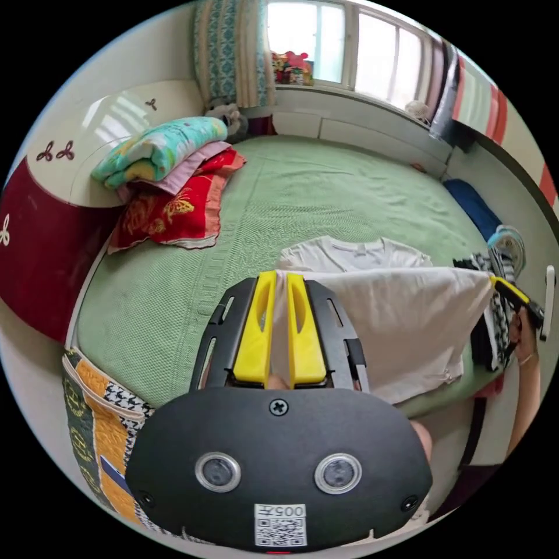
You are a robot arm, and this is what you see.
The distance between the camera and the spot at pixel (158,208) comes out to 0.421 m.
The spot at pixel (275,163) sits 0.745 m from the camera.
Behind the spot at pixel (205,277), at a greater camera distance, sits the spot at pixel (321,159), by 0.397 m.
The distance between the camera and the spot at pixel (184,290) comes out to 0.386 m.
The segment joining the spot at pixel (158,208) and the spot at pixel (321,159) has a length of 0.900 m.
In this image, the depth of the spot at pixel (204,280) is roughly 0.402 m.
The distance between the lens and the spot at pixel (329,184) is 0.641 m.
